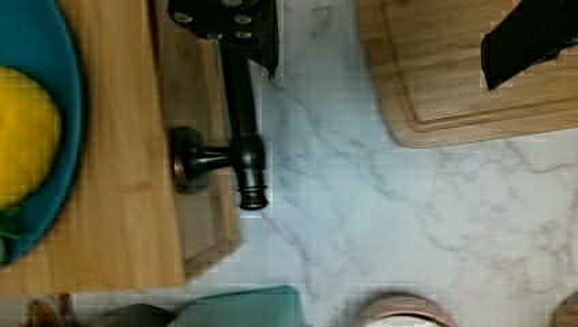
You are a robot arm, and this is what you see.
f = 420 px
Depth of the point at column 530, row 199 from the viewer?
Maybe 36.4 cm.
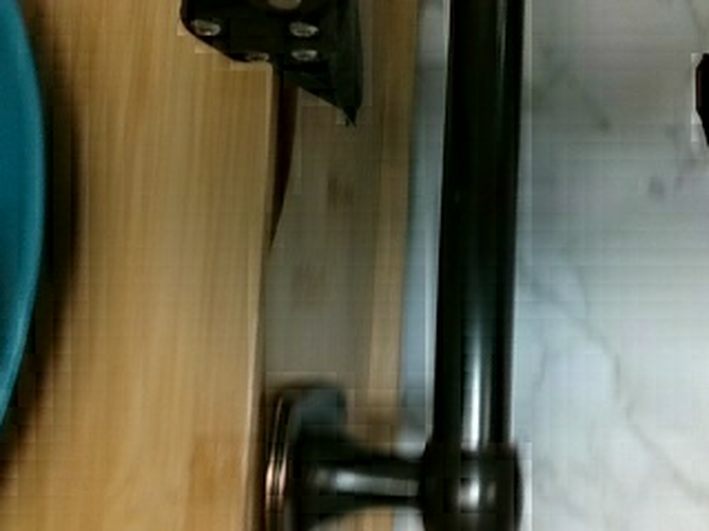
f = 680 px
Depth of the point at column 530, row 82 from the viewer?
Maybe 27.5 cm.
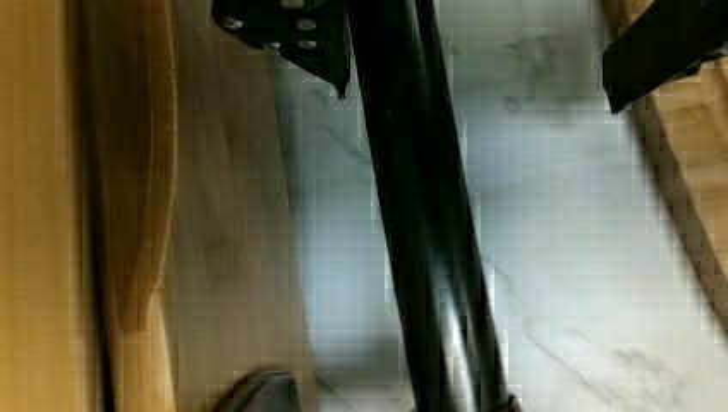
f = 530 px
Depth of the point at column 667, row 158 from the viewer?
Maybe 18.8 cm.
